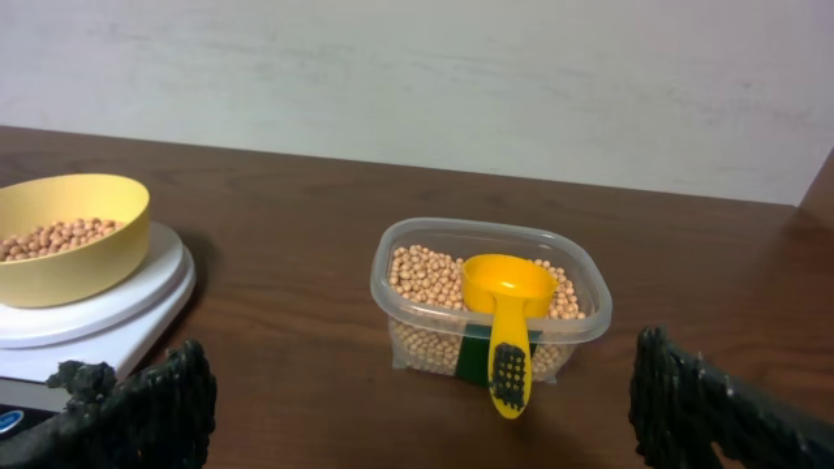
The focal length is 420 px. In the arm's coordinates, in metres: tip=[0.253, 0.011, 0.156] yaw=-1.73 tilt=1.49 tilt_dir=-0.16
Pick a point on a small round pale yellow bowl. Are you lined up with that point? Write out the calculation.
Small round pale yellow bowl: at (50, 280)
Where the gripper would land if it went straight down: below the picture
Error right in the picture ≈ -0.214 m
Error up in the picture ≈ 0.138 m
Picture right, in the arm's axes = (cos(yaw), sin(yaw)) = (cos(-1.73), sin(-1.73)) = (-0.159, -0.987)
Picture up, in the arm's axes = (-sin(yaw), cos(yaw)) = (0.987, -0.159)
Move = error right × picture right + error up × picture up = -0.214 × (-0.159, -0.987) + 0.138 × (0.987, -0.159) = (0.170, 0.189) m
Goal = tip + move = (0.253, 0.011) + (0.170, 0.189) = (0.423, 0.200) m
Distance to move = √(0.170² + 0.189²) = 0.254 m
Lined up (within 0.02 m)? 0.254 ≥ 0.02, so no
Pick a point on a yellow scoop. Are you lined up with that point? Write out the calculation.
Yellow scoop: at (514, 305)
Where the gripper would land if it went straight down: below the picture
Error right in the picture ≈ 0.066 m
Error up in the picture ≈ 0.136 m
Picture right, in the arm's axes = (cos(yaw), sin(yaw)) = (cos(-1.73), sin(-1.73)) = (-0.159, -0.987)
Picture up, in the arm's axes = (-sin(yaw), cos(yaw)) = (0.987, -0.159)
Move = error right × picture right + error up × picture up = 0.066 × (-0.159, -0.987) + 0.136 × (0.987, -0.159) = (0.124, -0.087) m
Goal = tip + move = (0.253, 0.011) + (0.124, -0.087) = (0.377, -0.076) m
Distance to move = √(0.124² + (-0.087)²) = 0.151 m
Lined up (within 0.02 m)? 0.151 ≥ 0.02, so no
